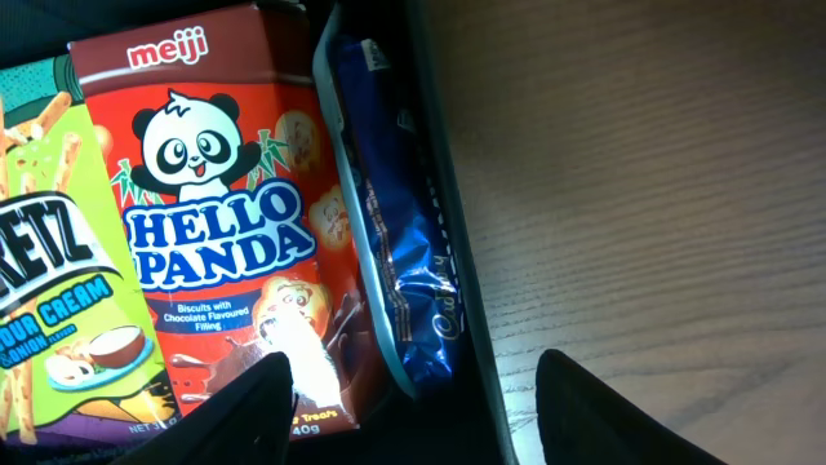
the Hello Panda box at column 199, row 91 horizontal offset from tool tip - 6.3 cm left
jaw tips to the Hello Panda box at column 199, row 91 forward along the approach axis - 5.7 cm
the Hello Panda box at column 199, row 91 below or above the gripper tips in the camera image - above
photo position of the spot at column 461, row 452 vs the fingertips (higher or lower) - lower
